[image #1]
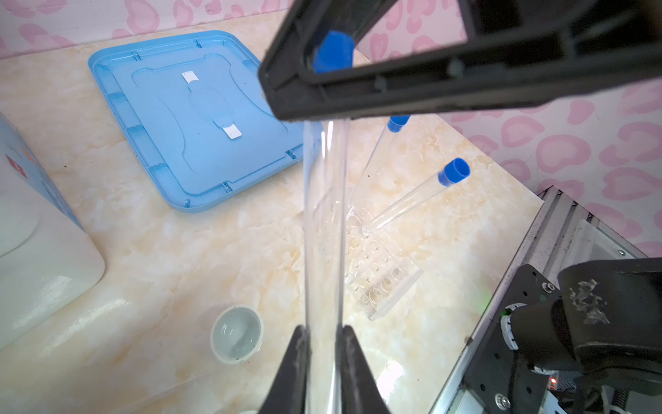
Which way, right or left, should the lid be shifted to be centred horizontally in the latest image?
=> right
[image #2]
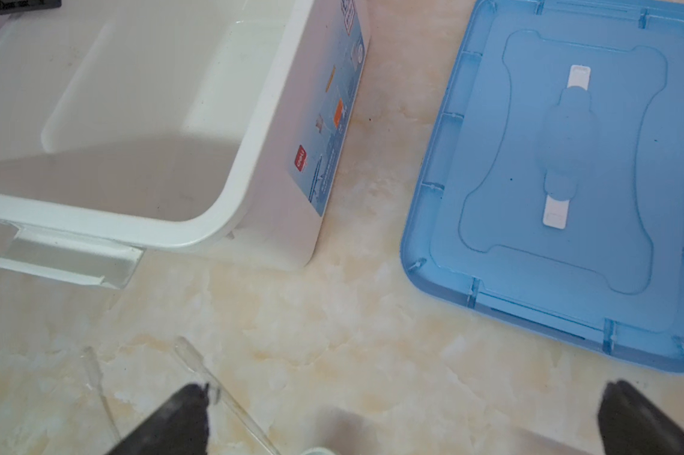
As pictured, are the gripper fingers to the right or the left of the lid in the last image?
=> left
